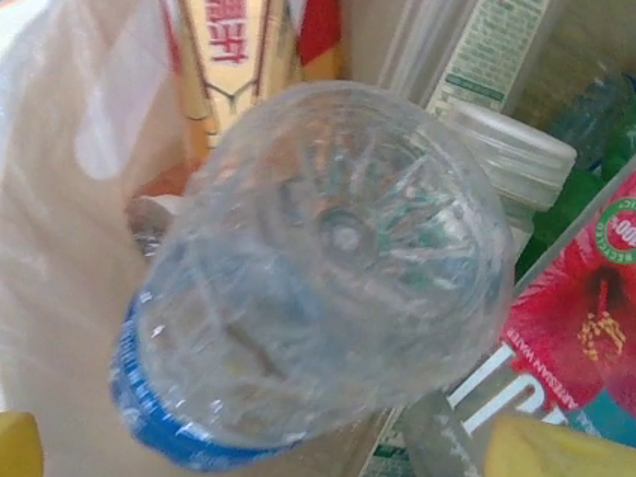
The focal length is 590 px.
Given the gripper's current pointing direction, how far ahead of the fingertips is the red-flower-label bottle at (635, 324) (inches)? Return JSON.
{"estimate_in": 0.9}
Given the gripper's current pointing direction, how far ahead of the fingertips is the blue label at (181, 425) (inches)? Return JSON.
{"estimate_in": 1.5}
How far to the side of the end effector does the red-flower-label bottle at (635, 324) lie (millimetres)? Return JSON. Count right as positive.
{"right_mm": 70}
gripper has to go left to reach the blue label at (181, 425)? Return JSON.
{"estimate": true}
